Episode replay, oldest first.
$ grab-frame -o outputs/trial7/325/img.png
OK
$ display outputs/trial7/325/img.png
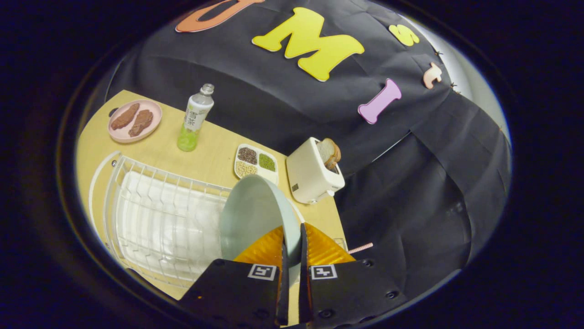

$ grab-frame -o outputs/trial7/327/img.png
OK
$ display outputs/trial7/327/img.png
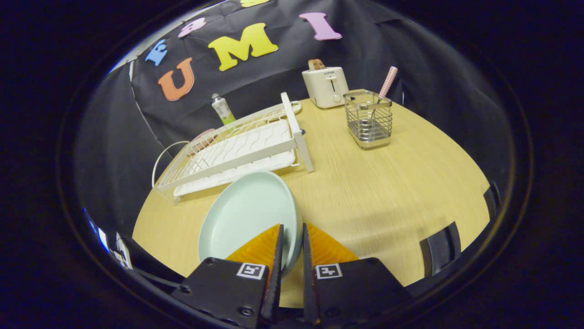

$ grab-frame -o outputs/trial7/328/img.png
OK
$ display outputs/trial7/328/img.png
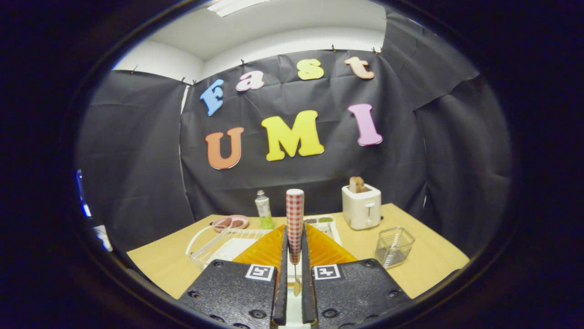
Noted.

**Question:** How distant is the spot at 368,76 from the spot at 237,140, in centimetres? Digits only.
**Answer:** 109.2

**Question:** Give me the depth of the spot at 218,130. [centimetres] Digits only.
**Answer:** 90.4

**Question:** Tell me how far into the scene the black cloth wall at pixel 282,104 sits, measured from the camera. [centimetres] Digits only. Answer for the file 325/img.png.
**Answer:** 56.1

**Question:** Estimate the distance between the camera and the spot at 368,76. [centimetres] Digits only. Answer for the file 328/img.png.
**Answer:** 77.9

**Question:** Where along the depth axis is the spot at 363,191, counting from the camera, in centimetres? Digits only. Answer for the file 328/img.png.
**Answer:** 55.4

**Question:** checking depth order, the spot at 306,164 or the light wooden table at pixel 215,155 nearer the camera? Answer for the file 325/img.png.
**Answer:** light wooden table at pixel 215,155

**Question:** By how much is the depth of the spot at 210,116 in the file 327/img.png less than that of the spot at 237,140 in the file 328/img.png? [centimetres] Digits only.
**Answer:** 16.1

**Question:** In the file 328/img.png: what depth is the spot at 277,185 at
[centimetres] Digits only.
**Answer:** 87.1

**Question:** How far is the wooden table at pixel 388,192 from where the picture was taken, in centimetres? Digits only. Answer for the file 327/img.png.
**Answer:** 17.9

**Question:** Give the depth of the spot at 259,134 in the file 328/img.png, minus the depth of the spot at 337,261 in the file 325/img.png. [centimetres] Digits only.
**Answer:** 81.1

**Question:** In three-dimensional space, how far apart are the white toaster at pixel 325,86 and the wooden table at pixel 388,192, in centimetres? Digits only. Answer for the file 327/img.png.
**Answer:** 41.3

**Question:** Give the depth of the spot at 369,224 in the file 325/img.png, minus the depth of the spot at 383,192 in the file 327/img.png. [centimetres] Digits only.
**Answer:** 62.5

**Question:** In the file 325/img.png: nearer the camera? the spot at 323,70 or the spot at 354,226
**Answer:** spot at 323,70

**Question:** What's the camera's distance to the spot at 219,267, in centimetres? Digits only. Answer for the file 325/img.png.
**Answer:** 5.7

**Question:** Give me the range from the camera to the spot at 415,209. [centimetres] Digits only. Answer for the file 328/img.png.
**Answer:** 74.5

